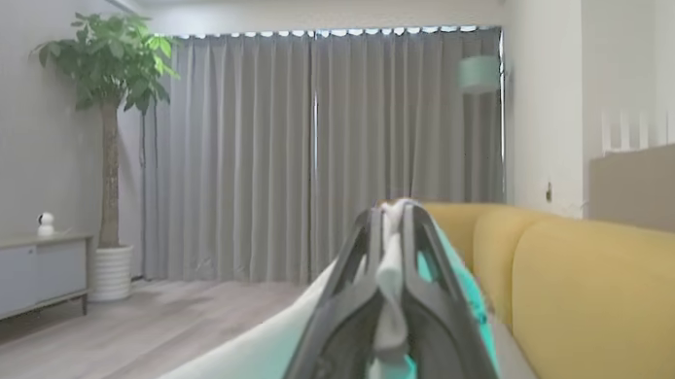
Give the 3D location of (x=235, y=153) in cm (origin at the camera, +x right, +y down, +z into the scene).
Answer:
(-83.3, -30.4, 408.9)

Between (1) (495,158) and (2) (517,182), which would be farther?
(1) (495,158)

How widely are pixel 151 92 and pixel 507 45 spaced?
100.95 inches

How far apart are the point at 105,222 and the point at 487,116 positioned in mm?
2917

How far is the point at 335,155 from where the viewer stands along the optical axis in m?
3.932

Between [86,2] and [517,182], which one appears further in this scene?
[86,2]

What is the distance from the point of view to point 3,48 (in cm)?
292.4

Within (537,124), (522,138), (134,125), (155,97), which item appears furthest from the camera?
(134,125)

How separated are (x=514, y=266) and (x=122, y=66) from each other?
2.875 meters

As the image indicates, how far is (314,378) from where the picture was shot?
6.7 cm

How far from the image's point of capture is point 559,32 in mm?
2062

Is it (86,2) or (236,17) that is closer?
(86,2)

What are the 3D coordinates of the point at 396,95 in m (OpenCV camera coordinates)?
(0.477, -0.758, 3.832)

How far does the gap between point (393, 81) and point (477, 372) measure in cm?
390.4

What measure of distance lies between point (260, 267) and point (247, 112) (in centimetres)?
129.3

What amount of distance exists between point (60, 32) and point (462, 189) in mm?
3048

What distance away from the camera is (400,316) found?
0.078 m

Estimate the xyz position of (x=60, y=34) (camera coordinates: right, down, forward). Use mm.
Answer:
(-1838, -1038, 3358)

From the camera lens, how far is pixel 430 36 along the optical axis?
3.778m

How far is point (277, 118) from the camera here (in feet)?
13.196

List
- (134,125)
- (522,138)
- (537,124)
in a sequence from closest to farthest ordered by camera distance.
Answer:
(537,124), (522,138), (134,125)

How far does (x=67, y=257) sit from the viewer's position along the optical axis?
2.921 m

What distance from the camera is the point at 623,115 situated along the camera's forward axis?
5.499 feet
